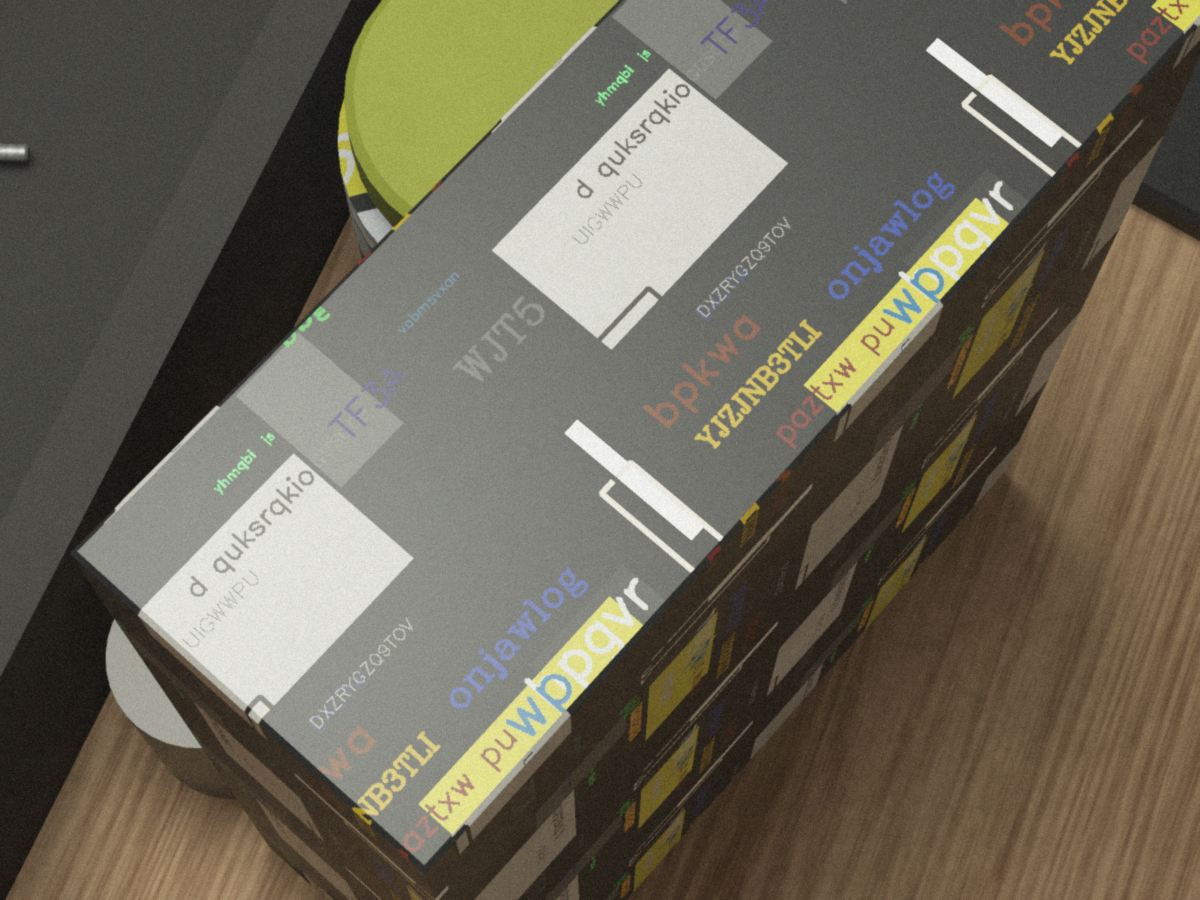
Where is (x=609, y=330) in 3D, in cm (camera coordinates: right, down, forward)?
(0.1, -1.6, 35.5)

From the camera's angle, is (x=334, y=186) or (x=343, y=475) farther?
(x=334, y=186)

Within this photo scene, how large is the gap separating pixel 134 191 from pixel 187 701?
0.228m

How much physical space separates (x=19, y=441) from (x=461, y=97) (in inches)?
5.71

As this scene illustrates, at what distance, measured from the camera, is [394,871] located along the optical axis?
363 millimetres

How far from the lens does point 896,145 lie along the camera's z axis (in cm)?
36.3

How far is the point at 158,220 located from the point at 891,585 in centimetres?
18.6

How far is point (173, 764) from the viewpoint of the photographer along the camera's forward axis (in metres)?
0.535

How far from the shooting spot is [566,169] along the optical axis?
362 mm

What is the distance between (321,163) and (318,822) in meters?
0.204

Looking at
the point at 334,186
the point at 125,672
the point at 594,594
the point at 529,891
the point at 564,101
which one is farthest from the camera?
the point at 334,186

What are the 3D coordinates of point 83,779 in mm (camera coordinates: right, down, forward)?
(-110, 70, 560)

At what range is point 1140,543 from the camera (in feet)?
1.893

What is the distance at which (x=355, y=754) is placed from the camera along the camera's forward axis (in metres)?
0.336

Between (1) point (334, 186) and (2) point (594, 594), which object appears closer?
(2) point (594, 594)

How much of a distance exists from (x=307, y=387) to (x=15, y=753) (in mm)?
195

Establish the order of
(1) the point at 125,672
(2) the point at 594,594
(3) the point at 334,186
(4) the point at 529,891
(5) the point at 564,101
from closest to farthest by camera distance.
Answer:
(2) the point at 594,594, (5) the point at 564,101, (4) the point at 529,891, (1) the point at 125,672, (3) the point at 334,186

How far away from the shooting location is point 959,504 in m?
0.551

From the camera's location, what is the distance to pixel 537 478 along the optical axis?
348 millimetres

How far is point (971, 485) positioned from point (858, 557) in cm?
7.9

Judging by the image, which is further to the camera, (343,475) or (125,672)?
(125,672)

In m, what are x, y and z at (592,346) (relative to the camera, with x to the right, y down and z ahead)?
(-0.001, -0.014, 0.354)

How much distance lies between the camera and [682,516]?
0.346 meters
